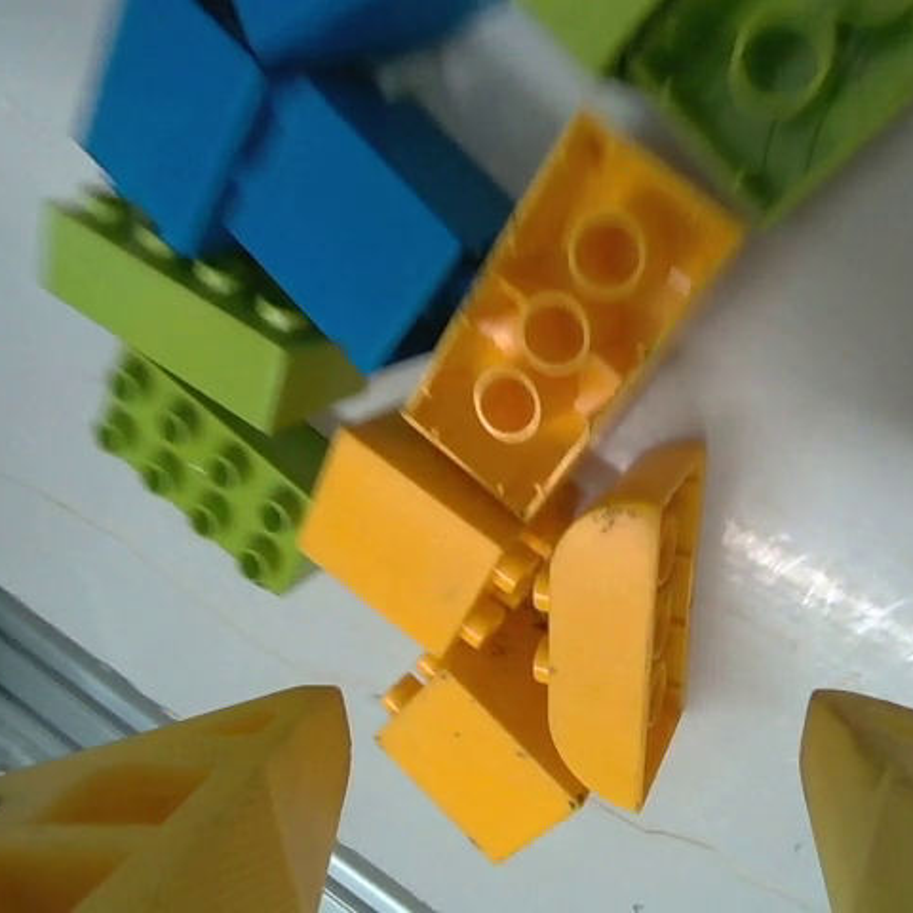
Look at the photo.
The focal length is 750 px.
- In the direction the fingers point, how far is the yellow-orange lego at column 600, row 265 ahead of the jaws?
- 5.3 cm
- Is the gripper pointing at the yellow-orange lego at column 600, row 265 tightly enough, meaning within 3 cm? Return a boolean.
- false
